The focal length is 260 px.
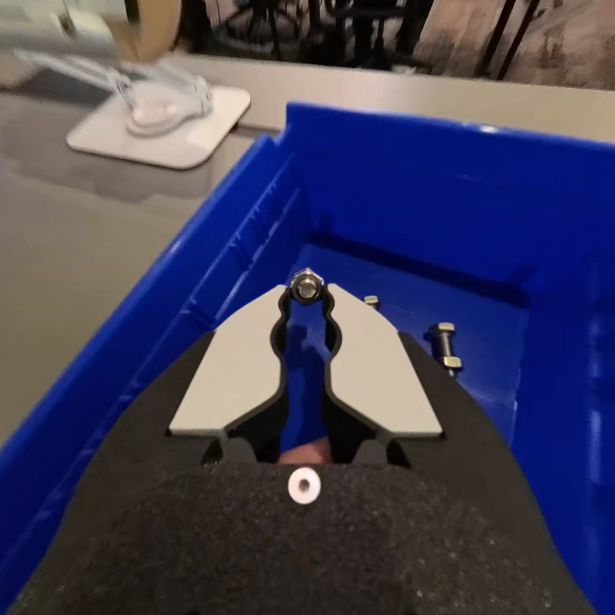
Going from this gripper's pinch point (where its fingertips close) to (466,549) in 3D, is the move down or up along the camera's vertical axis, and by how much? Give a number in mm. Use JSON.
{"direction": "down", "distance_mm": 49}

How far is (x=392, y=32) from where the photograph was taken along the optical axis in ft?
5.708

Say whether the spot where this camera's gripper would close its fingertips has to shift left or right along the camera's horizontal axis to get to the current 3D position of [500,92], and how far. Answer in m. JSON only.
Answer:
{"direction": "right", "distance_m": 0.234}

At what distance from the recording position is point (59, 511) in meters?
0.103

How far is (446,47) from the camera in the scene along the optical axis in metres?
1.788

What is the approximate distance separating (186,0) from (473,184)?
3003 mm

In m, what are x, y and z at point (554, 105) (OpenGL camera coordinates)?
(0.280, 0.228, -0.292)

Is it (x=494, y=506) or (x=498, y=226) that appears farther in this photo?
(x=498, y=226)

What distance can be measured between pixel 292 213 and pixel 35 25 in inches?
8.98

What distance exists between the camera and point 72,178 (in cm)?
32.3

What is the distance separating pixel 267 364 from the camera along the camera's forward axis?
0.080 metres

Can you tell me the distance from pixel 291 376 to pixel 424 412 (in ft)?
0.427

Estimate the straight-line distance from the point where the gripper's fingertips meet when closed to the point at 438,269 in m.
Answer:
0.132

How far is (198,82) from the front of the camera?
0.318 metres

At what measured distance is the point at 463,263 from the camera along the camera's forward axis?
0.204 meters

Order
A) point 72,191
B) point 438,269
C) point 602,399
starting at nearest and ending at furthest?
point 602,399 → point 438,269 → point 72,191

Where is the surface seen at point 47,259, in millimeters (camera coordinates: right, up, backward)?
(-267, 49, -265)

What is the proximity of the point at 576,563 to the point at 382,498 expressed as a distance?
12.5 cm

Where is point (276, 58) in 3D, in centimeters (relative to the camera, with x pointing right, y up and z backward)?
(-23.3, 189.8, -196.4)

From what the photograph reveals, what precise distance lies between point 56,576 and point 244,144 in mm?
373

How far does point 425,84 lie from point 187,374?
44.7cm

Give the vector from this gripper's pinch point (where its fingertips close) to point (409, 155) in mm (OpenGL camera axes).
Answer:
(64, 85, -17)

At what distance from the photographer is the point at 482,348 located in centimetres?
18.3

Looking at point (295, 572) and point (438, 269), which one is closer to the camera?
point (295, 572)

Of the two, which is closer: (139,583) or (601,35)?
(139,583)

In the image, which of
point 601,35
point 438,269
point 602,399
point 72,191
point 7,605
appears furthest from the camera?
point 601,35

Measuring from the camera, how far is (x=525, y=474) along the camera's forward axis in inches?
5.51
